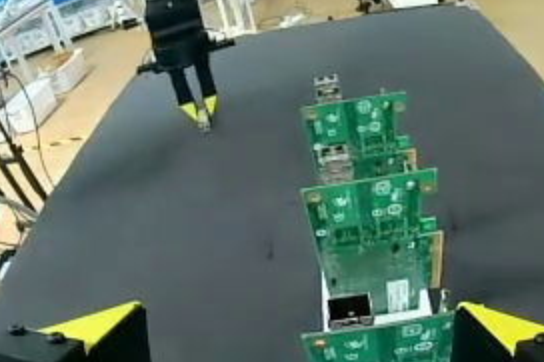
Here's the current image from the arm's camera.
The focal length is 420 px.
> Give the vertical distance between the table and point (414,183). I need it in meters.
0.141
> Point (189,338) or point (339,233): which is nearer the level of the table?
point (189,338)
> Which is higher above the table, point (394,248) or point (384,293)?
point (394,248)
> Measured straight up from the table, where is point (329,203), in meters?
0.137
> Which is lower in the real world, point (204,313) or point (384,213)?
point (204,313)
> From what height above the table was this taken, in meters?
0.277
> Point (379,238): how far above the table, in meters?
0.105
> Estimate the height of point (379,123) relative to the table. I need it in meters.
0.128
